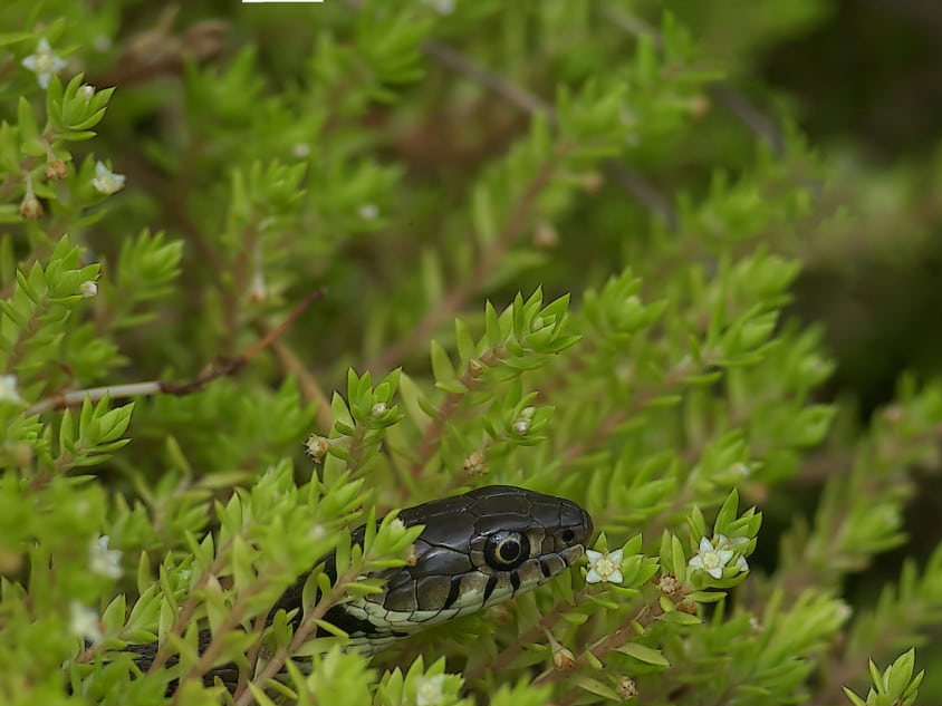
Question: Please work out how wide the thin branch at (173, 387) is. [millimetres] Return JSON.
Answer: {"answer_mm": 2}

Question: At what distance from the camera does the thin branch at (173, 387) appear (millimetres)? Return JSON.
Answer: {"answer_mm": 268}

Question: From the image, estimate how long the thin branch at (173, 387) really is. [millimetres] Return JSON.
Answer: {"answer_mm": 47}

